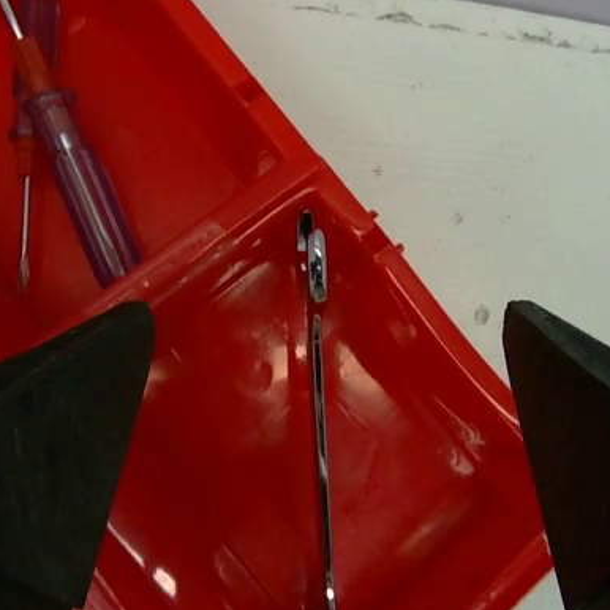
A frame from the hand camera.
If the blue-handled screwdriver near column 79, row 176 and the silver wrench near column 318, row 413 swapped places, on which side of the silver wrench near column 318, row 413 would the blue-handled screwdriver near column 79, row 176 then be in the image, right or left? right
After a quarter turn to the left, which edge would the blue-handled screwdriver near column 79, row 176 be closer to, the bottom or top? bottom
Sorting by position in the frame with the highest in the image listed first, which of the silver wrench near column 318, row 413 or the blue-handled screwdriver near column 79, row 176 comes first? the blue-handled screwdriver
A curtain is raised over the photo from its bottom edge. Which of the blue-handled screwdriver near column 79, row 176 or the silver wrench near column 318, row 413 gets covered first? the silver wrench
